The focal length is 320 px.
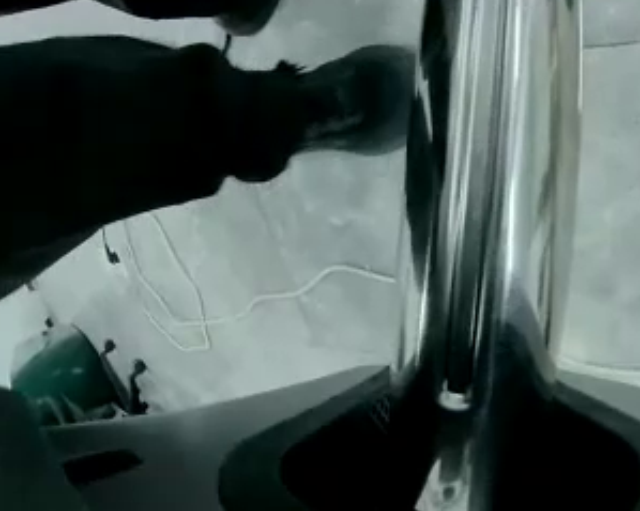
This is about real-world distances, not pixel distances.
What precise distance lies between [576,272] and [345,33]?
397 mm

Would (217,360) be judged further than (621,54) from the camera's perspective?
Yes

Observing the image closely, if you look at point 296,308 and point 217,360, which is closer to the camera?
point 296,308

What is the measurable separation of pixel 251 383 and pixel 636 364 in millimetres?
856

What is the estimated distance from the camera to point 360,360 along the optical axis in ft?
1.910

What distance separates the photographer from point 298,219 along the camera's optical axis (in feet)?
1.664

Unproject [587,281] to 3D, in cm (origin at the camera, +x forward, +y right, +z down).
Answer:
(28.6, 29.8, 4.0)

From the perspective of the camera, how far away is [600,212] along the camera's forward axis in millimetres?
247

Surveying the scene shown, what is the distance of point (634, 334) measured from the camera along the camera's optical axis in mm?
274

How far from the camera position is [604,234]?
253 millimetres

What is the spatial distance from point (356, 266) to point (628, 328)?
1.259ft

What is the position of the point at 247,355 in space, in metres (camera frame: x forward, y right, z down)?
(0.817, -0.178, 0.236)

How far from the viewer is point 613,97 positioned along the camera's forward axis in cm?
19.3

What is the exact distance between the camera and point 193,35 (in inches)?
19.09

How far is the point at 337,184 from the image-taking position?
436mm

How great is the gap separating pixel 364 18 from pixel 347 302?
0.401 metres

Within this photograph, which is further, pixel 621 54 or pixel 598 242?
pixel 598 242
